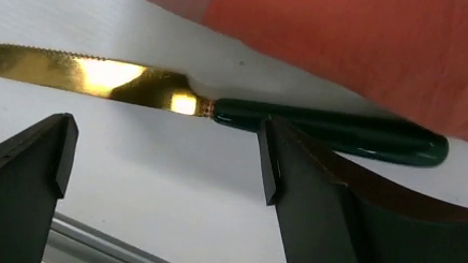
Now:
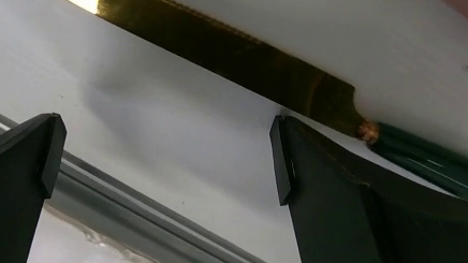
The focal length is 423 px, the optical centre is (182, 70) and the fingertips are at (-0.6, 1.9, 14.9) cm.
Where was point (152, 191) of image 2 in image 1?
[78, 214]
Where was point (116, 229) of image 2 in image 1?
[63, 257]
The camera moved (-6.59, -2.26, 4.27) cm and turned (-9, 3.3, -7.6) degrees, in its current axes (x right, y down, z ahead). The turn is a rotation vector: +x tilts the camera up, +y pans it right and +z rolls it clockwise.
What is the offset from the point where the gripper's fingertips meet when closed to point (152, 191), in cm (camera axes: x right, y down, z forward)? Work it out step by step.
Same point in image 1: (78, 214)
Lens distortion: small
Corrected for the turn = (78, 214) rotated by (9, -3.3, 7.6) degrees = (43, 129)
Parallax in x = 43 - 152 = -109 px
Pixels from centre = 43 - 182 = -139 px
Depth = (focal length × move right - pixels from centre × move ahead) / parallax = (423 × (-6.59) - (-139) × 4.27) / (-109) = (-2787.57 - (-593.53)) / (-109) = -2194.04 / (-109) = 20.1 cm
Right of the camera = (x - centre x) × depth / focal length = (152 - 182) × 20.1 / 423 = -1.4 cm
Down from the camera = (y - centre y) × depth / focal length = (191 - 70) × 20.1 / 423 = 5.7 cm
From the fingertips = (right, down, depth) - fingertips = (-1.4, 5.7, 20.1) - (-0.6, 1.9, 14.9) = (-0.8, 3.8, 5.2) cm
Would the fingertips close on that exact spot? no
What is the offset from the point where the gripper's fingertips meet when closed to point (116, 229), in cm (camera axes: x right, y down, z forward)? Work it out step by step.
Same point in image 1: (63, 257)
Lens distortion: small
Corrected for the turn = (63, 257) rotated by (9, -3.3, 7.6) degrees = (24, 167)
Parallax in x = 24 - 116 = -92 px
Pixels from centre = 24 - 182 = -158 px
Depth = (focal length × move right - pixels from centre × move ahead) / parallax = (423 × (-6.59) - (-158) × 4.27) / (-92) = (-2787.57 - (-674.66)) / (-92) = -2112.91 / (-92) = 23.0 cm
Right of the camera = (x - centre x) × depth / focal length = (116 - 182) × 23.0 / 423 = -3.6 cm
Down from the camera = (y - centre y) × depth / focal length = (229 - 70) × 23.0 / 423 = 8.6 cm
From the fingertips = (right, down, depth) - fingertips = (-3.6, 8.6, 23.0) - (-0.6, 1.9, 14.9) = (-3.0, 6.7, 8.1) cm
Would the fingertips close on that exact spot? no
